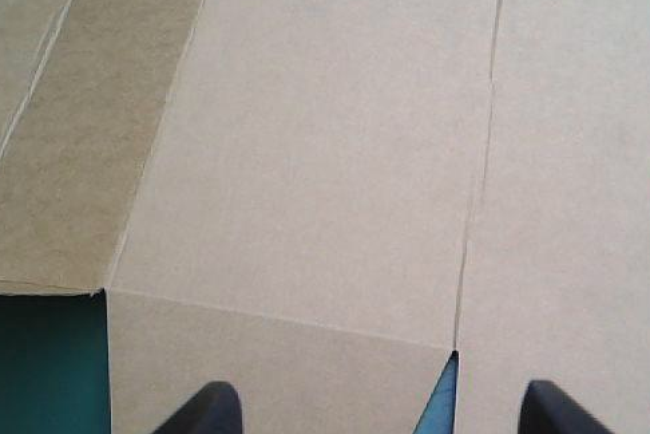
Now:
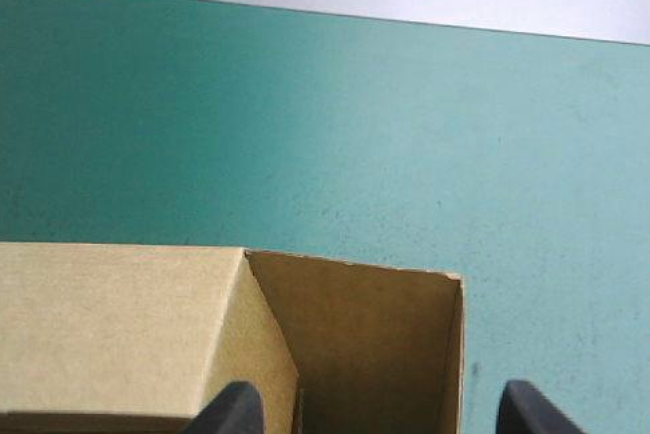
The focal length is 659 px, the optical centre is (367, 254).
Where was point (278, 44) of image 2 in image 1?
out of view
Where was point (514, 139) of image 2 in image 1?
out of view
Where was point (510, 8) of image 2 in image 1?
out of view
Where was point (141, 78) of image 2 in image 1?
out of view
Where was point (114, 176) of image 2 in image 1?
out of view
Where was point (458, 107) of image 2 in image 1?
out of view
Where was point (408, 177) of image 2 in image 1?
out of view
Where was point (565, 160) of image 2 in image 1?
out of view
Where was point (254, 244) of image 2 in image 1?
out of view
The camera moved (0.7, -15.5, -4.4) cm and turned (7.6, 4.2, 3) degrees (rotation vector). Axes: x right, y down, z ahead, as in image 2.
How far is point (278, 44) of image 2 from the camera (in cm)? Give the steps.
In image 1: out of view, so can't triangulate
Depth by eye ~ 63.7 cm
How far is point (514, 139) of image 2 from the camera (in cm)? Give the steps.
In image 1: out of view, so can't triangulate
Depth by eye ~ 58.2 cm
